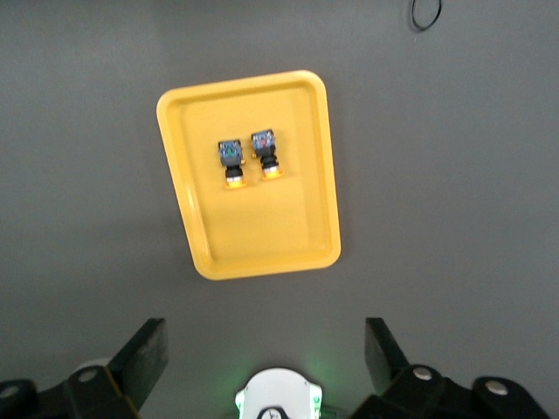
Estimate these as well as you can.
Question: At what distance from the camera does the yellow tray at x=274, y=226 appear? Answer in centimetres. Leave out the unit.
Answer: 61.3

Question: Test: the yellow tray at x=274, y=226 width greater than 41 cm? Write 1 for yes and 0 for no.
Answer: 0

